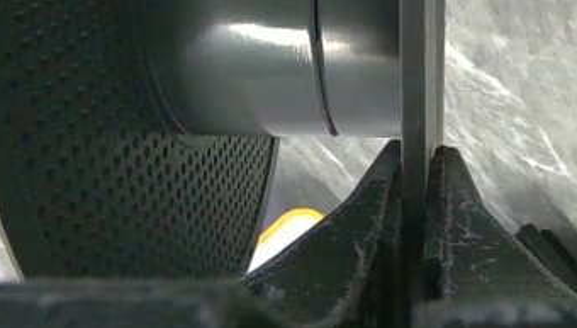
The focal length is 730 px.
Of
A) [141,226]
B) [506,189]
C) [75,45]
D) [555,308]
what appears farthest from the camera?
[506,189]

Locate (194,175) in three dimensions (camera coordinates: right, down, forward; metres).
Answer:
(-0.021, 0.002, 0.184)

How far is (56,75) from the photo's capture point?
5.26 inches

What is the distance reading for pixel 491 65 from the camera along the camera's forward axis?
36.3 centimetres

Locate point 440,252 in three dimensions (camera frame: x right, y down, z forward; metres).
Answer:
(0.019, 0.011, 0.091)

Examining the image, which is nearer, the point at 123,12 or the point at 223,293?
the point at 223,293

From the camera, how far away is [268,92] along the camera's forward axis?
0.538ft

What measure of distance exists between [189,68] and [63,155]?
0.035m

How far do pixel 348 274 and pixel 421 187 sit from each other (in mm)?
31

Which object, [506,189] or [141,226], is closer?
[141,226]

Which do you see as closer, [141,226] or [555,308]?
[555,308]

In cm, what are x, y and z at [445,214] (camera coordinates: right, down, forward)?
(2.2, 0.7, 10.2)

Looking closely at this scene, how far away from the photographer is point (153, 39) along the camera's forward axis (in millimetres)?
159

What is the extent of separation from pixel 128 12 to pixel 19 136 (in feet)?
0.125

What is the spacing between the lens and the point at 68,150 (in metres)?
0.139

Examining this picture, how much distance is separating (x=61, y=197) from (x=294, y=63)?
5.1cm

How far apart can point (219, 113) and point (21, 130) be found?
52 mm

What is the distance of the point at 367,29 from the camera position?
0.497 ft

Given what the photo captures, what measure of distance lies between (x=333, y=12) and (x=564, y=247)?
29.0 centimetres

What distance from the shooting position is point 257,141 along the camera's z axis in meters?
0.217

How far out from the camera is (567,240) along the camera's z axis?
388 mm

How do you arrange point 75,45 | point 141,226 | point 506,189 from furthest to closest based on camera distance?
point 506,189
point 141,226
point 75,45

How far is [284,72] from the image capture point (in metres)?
0.160
